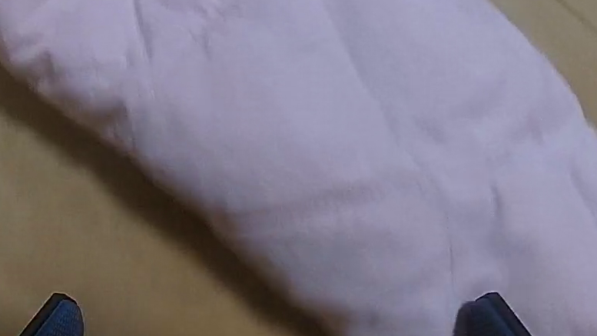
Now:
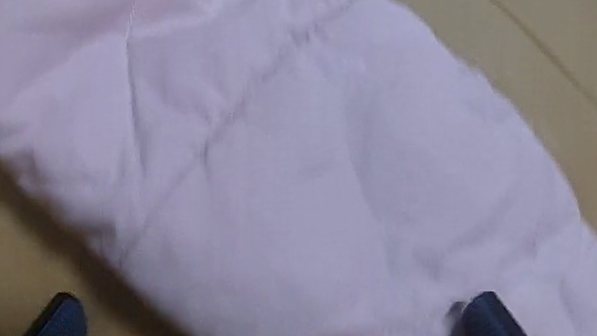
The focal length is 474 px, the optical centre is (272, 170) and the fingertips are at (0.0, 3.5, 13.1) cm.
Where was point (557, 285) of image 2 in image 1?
[567, 164]
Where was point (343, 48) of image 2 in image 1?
out of view
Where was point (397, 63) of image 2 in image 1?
out of view
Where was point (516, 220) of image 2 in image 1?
[516, 98]
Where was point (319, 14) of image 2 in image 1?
out of view
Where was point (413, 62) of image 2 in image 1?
out of view
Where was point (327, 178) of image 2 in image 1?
[319, 56]
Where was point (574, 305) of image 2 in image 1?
[588, 186]
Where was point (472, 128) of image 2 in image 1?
[459, 22]
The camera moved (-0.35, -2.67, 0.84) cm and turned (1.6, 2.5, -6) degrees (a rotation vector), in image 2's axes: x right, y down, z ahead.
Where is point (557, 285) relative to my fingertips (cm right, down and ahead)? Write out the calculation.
In image 1: (567, 164)
Lens distortion: too large to triangulate
Estimated depth ≈ 14.3 cm
Right of the camera ≈ 10.2 cm
Down from the camera ≈ 4.1 cm
Offset = (right, down, depth) - fingertips = (10.2, 4.1, 14.3) - (0.0, 3.5, 13.1) = (10.2, 0.6, 1.2) cm
Between the fingers? no
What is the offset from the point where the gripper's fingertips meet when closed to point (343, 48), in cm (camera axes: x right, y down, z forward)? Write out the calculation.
In image 1: out of view, so can't triangulate
Estimated depth ≈ 14.3 cm
Right of the camera = (x - centre x) × depth / focal length = (343 - 272) × 14.3 / 474 = 2.1 cm
Down from the camera = (y - centre y) × depth / focal length = (48 - 170) × 14.3 / 474 = -3.7 cm
Offset = (right, down, depth) - fingertips = (2.1, -3.7, 14.3) - (0.0, 3.5, 13.1) = (2.1, -7.2, 1.2) cm
Between the fingers? no
